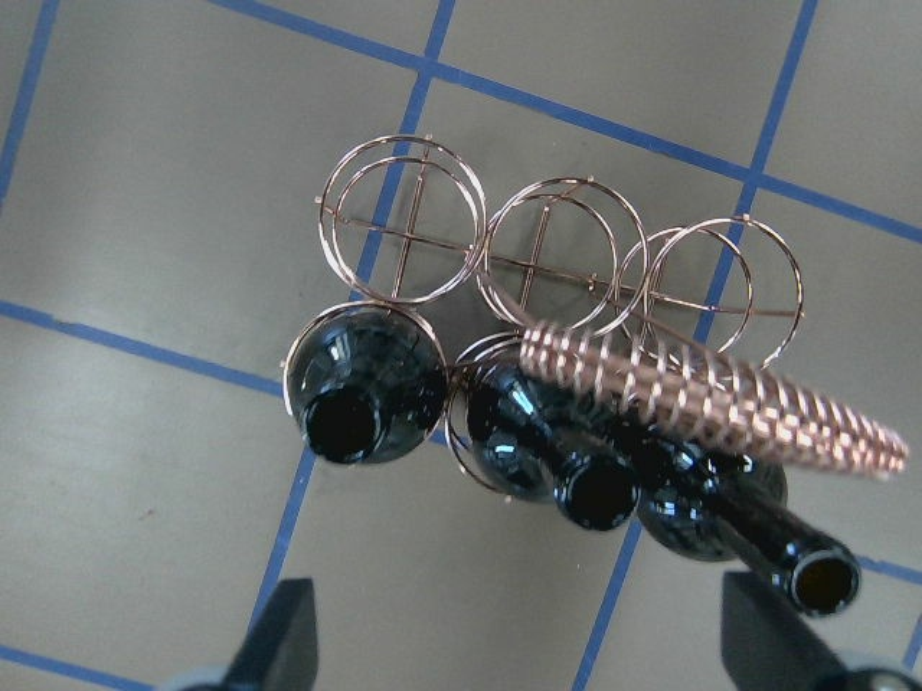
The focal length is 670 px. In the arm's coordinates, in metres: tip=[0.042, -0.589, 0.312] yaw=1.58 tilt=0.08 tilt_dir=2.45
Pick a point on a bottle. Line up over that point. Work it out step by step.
Bottle: at (379, 416)
Spot straight below the gripper: (475, 462)
Gap right in the image ~ -0.037 m
Gap up in the image ~ 0.033 m
Image right, in the arm's axes = (cos(yaw), sin(yaw)) = (cos(1.58), sin(1.58)) = (-0.009, 1.000)
Image up, in the arm's axes = (-sin(yaw), cos(yaw)) = (-1.000, -0.009)
Move = gap right * image right + gap up * image up = -0.037 * (-0.009, 1.000) + 0.033 * (-1.000, -0.009) = (-0.033, -0.037) m
Goal = tip + move = (0.042, -0.589) + (-0.033, -0.037) = (0.009, -0.626) m
Length of the move = sqrt((-0.033)**2 + (-0.037)**2) = 0.050 m
Lined up before moving (within 0.02 m)? 0.050 >= 0.02, so no
